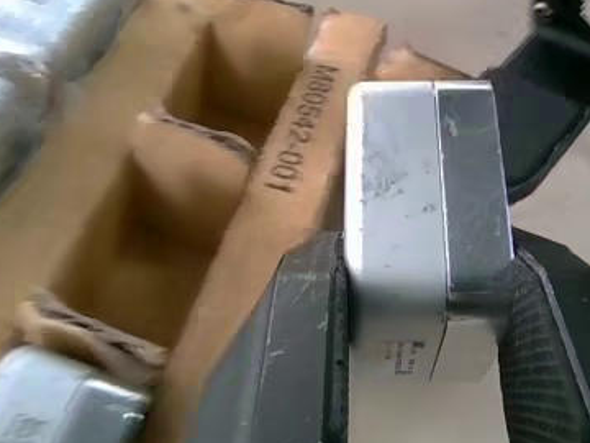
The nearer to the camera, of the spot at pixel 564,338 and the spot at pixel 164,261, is the spot at pixel 564,338.
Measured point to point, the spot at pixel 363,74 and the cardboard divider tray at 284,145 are 3.2 centimeters apart.
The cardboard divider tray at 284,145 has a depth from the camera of 14.8 centimeters.
